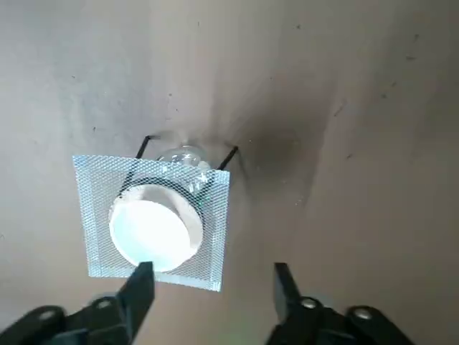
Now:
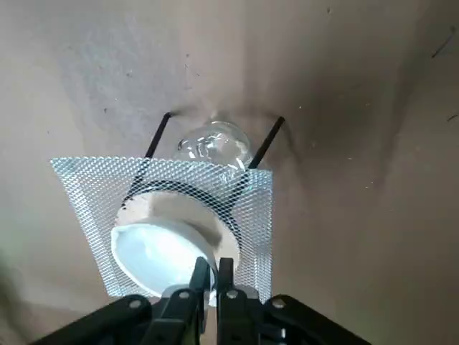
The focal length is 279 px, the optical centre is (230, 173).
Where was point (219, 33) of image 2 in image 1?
[195, 82]
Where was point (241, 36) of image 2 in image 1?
[211, 86]
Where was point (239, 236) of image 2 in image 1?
[204, 222]
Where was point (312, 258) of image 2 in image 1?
[255, 264]
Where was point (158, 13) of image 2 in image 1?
[152, 63]
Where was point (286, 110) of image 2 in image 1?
[240, 141]
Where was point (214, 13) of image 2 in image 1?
[193, 69]
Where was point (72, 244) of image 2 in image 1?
[32, 253]
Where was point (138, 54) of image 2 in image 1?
[130, 89]
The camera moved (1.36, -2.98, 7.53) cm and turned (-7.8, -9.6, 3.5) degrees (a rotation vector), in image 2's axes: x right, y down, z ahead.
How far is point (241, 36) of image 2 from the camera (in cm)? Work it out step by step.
In image 1: (211, 86)
Lens distortion: small
Without the rotation = (211, 86) rotated by (7.8, 9.6, -3.5) degrees = (251, 42)
Disparity in x = 251 - 241 = 10 px
Pixels from centre = 251 - 230 = 21 px
Depth = (focal length * move right - pixels from centre * move ahead) / disparity = (279 * 1.36 - 21 * 7.53) / 10 = (379.44 - 158.13) / 10 = 221.31 / 10 = 22.1 cm
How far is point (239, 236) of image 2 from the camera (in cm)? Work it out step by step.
In image 1: (204, 222)
Lens distortion: small
Without the rotation = (204, 222) rotated by (7.8, 9.6, -3.5) degrees = (253, 183)
Disparity in y = 183 - 236 = -53 px
Pixels from centre = 183 - 173 = 10 px
Depth = (focal length * move down - pixels from centre * move ahead) / disparity = (279 * (-2.98) - 10 * 7.53) / (-53) = (-831.42 - 75.3) / (-53) = -906.72 / (-53) = 17.1 cm
